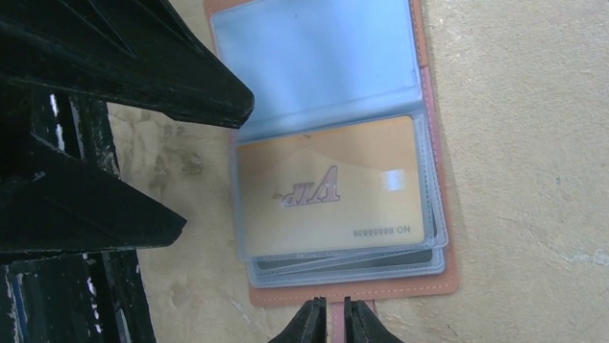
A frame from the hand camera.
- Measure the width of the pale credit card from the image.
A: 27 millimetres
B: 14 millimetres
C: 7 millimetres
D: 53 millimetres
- D
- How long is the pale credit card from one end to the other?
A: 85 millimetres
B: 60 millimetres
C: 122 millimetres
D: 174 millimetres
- A
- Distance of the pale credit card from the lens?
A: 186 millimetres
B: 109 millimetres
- A
